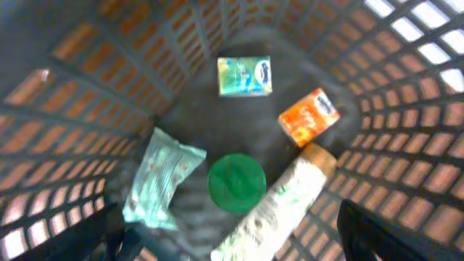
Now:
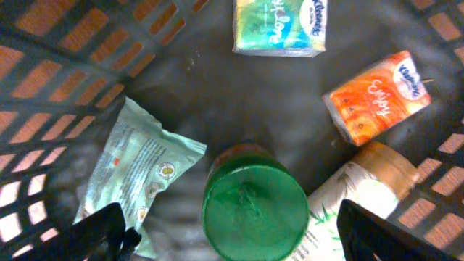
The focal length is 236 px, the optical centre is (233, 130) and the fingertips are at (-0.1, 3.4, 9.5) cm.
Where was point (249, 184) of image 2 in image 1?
[231, 166]
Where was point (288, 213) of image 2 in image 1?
[253, 180]
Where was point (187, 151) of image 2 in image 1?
[195, 156]
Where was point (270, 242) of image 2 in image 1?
[245, 197]
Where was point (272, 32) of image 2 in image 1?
[240, 84]
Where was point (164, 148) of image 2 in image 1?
[181, 155]
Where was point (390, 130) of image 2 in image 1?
[322, 136]
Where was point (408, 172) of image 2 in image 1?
[329, 159]
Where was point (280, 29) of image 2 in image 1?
[244, 81]
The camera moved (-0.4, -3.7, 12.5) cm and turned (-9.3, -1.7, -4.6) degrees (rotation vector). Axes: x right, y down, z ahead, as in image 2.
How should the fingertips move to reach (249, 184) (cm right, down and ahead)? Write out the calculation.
Match in image 1: (231, 166)
Lens distortion: small
Without the rotation = (231, 166) rotated by (9.3, 1.7, 4.6) degrees = (237, 127)
Shift in y = 127 − 184 = -57 px
Pixels from centre = 127 − 130 = -3 px
Depth = (focal length × move down − pixels from centre × move ahead) / shift = (236 × (-3.7) − (-3) × 12.5) / (-57) = (-873.2 − (-37.5)) / (-57) = -835.7 / (-57) = 14.7 cm
Right of the camera = (x − centre x) × depth / focal length = (249 − 233) × 14.7 / 236 = 1.0 cm
Down from the camera = (y − centre y) × depth / focal length = (184 − 130) × 14.7 / 236 = 3.4 cm
Offset = (right, down, depth) − fingertips = (1.0, 3.4, 14.7) − (-0.1, 3.4, 9.5) = (1.1, 0.0, 5.2) cm
Would the fingertips close on that exact spot? no
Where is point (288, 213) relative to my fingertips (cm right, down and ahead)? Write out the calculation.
Match in image 1: (253, 180)
Lens distortion: small
Without the rotation = (253, 180) rotated by (9.3, 1.7, 4.6) degrees = (257, 143)
Shift in y = 143 − 213 = -70 px
Pixels from centre = 143 − 130 = 13 px
Depth = (focal length × move down − pixels from centre × move ahead) / shift = (236 × (-3.7) − 13 × 12.5) / (-70) = (-873.2 − 162.5) / (-70) = -1035.7 / (-70) = 14.8 cm
Right of the camera = (x − centre x) × depth / focal length = (288 − 233) × 14.8 / 236 = 3.4 cm
Down from the camera = (y − centre y) × depth / focal length = (213 − 130) × 14.8 / 236 = 5.2 cm
Offset = (right, down, depth) − fingertips = (3.4, 5.2, 14.8) − (-0.1, 3.4, 9.5) = (3.5, 1.8, 5.3) cm
Would the fingertips close on that exact spot? no
